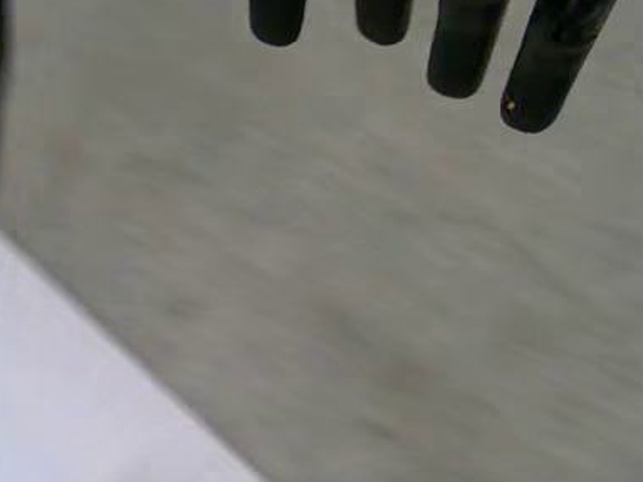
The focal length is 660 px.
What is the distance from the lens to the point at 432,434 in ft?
1.846

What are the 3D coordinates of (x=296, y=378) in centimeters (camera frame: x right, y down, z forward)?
(-2.3, 12.2, 58.2)

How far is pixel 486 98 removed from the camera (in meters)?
0.541

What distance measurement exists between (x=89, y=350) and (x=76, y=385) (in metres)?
0.063

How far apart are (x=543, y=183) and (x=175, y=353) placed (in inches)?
13.66

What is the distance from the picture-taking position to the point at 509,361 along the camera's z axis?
54.8 cm

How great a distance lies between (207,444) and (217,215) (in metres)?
0.203

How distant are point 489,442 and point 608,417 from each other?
0.304ft

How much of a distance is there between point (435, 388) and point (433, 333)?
0.154ft

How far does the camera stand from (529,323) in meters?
0.544

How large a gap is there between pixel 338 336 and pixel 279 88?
8.60 inches

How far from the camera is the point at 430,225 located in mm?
555

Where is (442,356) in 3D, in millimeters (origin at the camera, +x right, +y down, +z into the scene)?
(99, 97, 558)

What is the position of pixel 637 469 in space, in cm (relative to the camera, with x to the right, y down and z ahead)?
(24.6, 18.0, 53.4)

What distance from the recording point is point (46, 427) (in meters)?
0.433

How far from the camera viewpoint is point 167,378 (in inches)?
23.82

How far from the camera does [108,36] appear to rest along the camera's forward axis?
59.9 cm

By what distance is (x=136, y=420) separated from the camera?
52.2 centimetres
